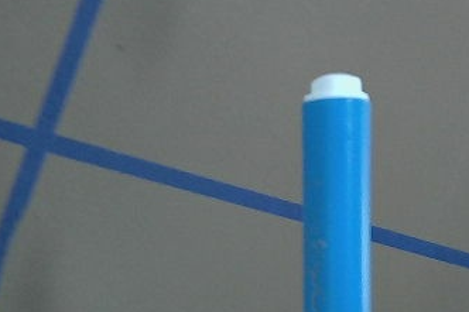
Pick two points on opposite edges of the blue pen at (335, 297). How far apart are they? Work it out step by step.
Real size ≈ 1.3 cm
Endpoints: (303, 297), (368, 297)
Size in the image = 368 - 303 = 65 px
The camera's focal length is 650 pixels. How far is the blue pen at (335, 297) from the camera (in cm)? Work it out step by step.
Depth = focal length · real size / size in the image = 650 · 1.3 / 65 = 13.0 cm
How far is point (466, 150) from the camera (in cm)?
41.7
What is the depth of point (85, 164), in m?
0.334
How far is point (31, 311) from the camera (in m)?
0.347
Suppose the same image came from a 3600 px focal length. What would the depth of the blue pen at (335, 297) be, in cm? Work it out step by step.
Depth = focal length · real size / size in the image = 3600 · 1.3 / 65 = 72.0 cm
